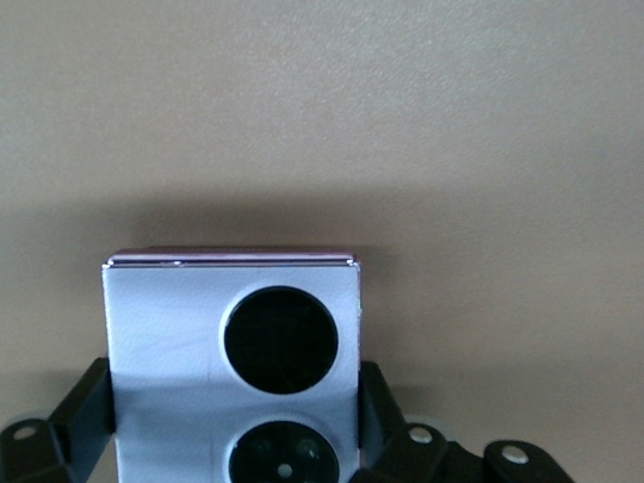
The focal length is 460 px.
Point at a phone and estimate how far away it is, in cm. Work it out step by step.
Position in the image: (234, 345)
Endpoints: (110, 365), (358, 365)
Size in the image = 358 - 110 = 248 px
Real size ~ 7.2 cm
Depth = focal length * real size / size in the image = 460 * 7.2 / 248 = 13.4 cm
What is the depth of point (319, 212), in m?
0.142
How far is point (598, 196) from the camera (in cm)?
13.4
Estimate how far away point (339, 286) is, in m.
0.128
